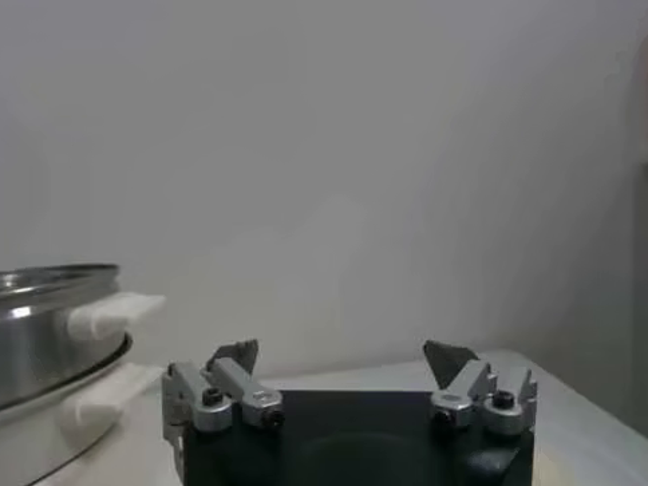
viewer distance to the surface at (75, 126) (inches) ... 25.6
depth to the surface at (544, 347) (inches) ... 28.4
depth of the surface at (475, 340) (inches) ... 28.1
